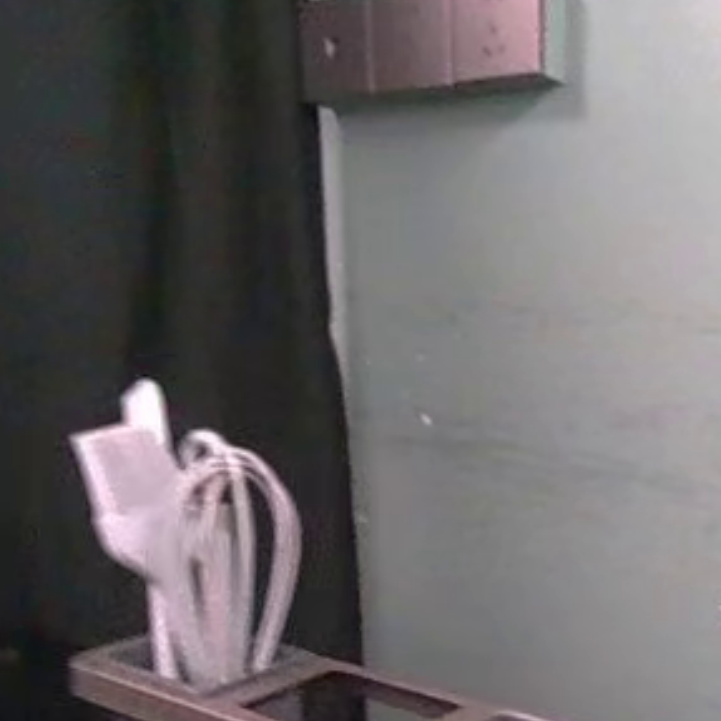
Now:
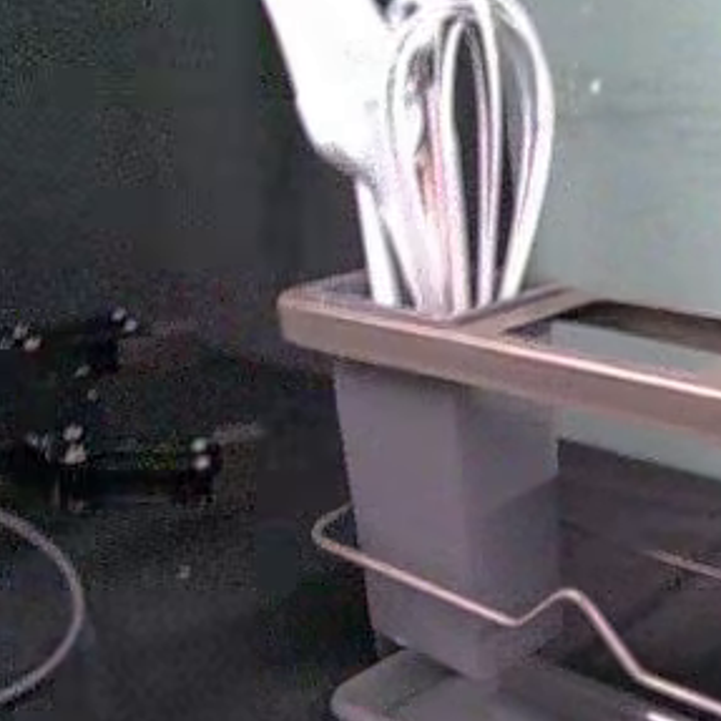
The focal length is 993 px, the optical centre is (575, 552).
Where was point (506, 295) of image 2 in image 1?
[258, 663]
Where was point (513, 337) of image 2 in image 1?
[243, 711]
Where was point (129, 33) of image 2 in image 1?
[7, 366]
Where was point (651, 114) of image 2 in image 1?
[473, 445]
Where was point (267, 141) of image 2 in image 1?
hidden
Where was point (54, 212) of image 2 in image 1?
out of view
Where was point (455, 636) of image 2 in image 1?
out of view
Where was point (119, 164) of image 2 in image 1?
out of view
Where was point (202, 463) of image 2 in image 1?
out of view
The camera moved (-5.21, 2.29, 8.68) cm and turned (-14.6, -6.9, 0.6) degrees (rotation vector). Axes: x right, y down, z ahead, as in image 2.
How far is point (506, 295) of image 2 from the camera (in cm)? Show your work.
Match in image 1: (258, 663)
Lens distortion: small
With the camera's turn undone = (258, 663) rotated by (14.6, 6.9, -0.6) degrees = (385, 411)
Shift in x = 385 - 506 = -121 px
Pixels from centre = 385 - 575 = -190 px
Depth = (focal length * move right - pixels from centre * move ahead) / shift = (993 * (-5.21) - (-190) * 8.68) / (-121) = (-5173.53 - (-1649.2)) / (-121) = -3524.33 / (-121) = 29.1 cm
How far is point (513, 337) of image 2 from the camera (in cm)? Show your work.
Match in image 1: (243, 711)
Lens distortion: small
With the camera's turn undone = (243, 711) rotated by (14.6, 6.9, -0.6) degrees = (374, 458)
Shift in x = 374 - 513 = -139 px
Pixels from centre = 374 - 575 = -201 px
Depth = (focal length * move right - pixels from centre * move ahead) / shift = (993 * (-5.21) - (-201) * 8.68) / (-139) = (-5173.53 - (-1744.68)) / (-139) = -3428.85 / (-139) = 24.7 cm
